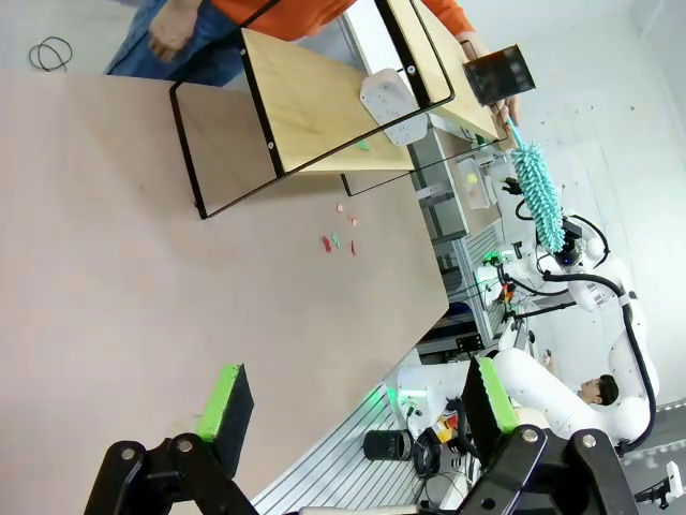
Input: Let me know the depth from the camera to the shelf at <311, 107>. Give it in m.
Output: It's roughly 0.487 m from the lens.
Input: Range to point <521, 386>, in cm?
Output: 86.1 cm, roughly.
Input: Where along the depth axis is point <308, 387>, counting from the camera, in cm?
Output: Close to 58.4 cm.
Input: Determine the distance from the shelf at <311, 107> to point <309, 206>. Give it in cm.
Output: Approximately 24.2 cm.
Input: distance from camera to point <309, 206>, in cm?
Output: I'd say 70.6 cm.
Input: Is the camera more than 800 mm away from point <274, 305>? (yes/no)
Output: No
